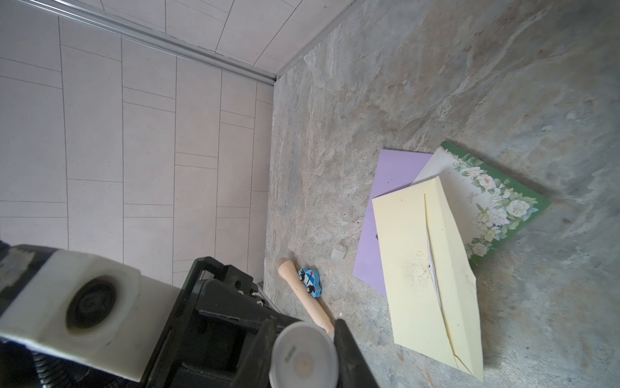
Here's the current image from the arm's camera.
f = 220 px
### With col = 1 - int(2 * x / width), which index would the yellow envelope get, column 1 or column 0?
column 0

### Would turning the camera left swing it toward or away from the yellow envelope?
away from

